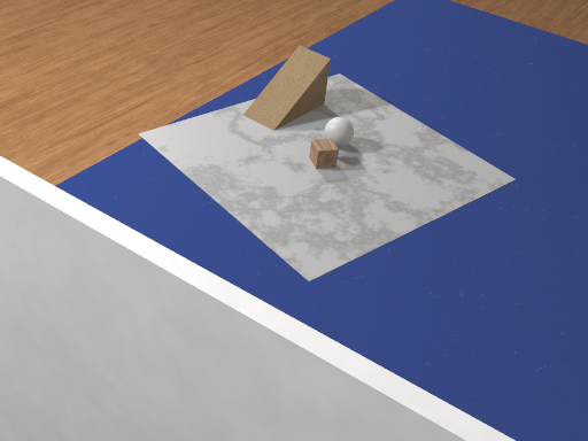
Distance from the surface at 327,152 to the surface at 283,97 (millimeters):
157 mm
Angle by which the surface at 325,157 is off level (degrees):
90 degrees
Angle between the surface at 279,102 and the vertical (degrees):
58 degrees
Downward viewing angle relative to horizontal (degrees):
37 degrees
